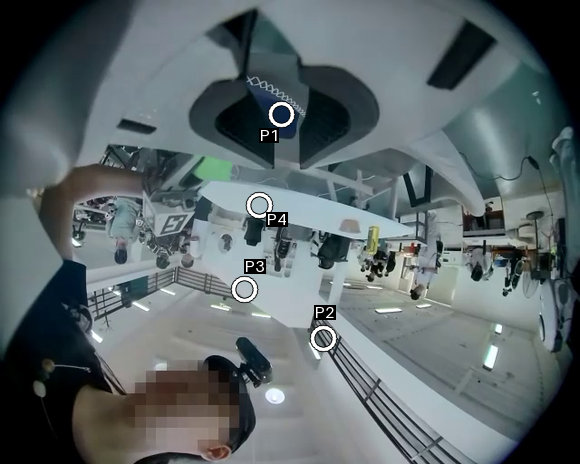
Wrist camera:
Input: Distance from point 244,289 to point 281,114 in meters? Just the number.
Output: 4.03
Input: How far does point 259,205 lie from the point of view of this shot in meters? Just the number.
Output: 0.70
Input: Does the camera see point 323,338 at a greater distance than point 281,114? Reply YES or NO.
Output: YES
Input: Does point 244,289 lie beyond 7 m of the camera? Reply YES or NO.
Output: NO
